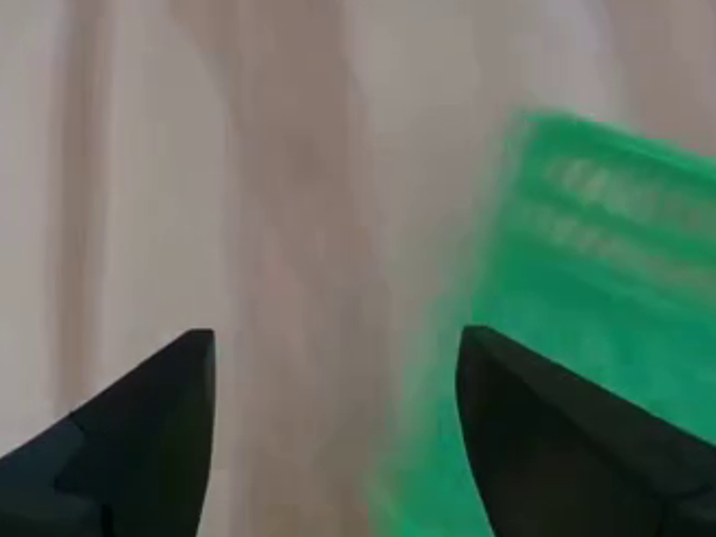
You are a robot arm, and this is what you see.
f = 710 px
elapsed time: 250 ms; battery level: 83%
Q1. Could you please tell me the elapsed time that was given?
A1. 250 ms.

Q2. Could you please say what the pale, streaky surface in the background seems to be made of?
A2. Wood, or something wood-patterned.

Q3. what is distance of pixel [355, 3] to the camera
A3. Estimated at 28.6 cm.

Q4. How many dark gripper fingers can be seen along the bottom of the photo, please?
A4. There are two dark gripper fingers in view.

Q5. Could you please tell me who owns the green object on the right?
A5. I'm sorry, but the photo can't show who owns it.

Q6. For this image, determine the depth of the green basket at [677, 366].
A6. 24.2 cm, roughly.

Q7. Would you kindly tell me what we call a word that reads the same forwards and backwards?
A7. A word that reads the same in both directions is called a palindrome.

